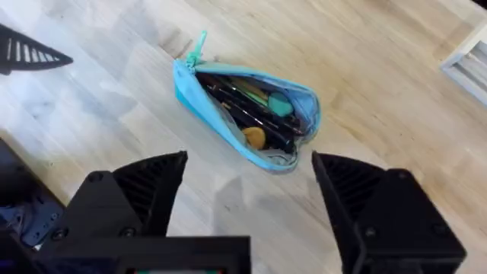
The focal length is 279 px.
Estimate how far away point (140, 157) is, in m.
0.444
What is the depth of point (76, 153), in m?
0.451
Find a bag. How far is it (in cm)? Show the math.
Pixel: (244, 114)
Opposite edges: (173, 67), (309, 141)
Size in the image = sqrt((309 - 173)**2 + (141 - 67)**2) = 155 px
Actual size ~ 23.2 cm
Distance from the camera = focal length * actual size / size in the image = 279 * 23.2 / 155 = 41.8 cm
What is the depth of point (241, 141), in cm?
35.5
